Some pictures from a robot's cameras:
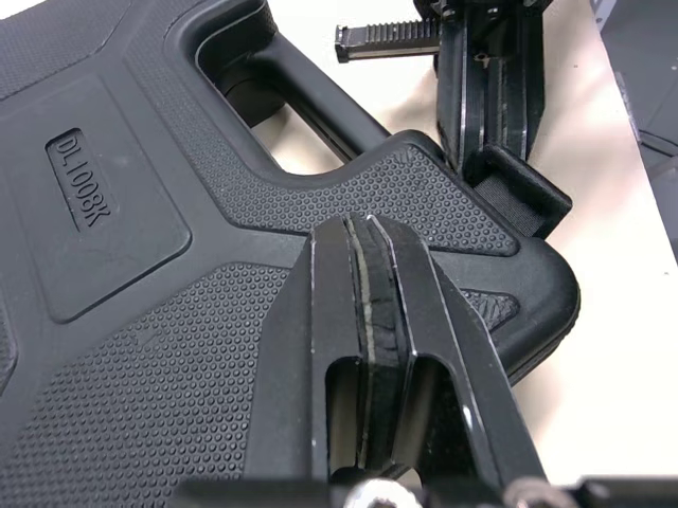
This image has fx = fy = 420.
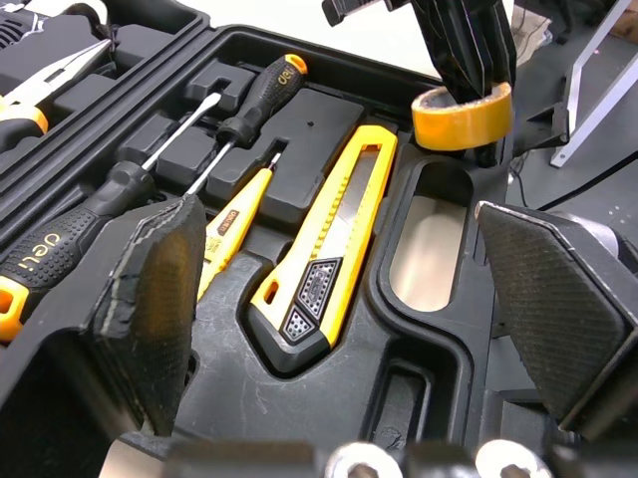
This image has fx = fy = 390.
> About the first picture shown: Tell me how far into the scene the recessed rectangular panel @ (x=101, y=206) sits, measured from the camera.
Close to 126 mm.
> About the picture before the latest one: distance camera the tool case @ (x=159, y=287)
It's roughly 110 mm from the lens.
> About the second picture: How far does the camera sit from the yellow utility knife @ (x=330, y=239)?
About 174 mm from the camera.
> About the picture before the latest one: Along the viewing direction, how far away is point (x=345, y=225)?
Point (x=345, y=225) sits about 92 mm away.
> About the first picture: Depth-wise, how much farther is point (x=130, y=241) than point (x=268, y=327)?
Estimated 56 mm.
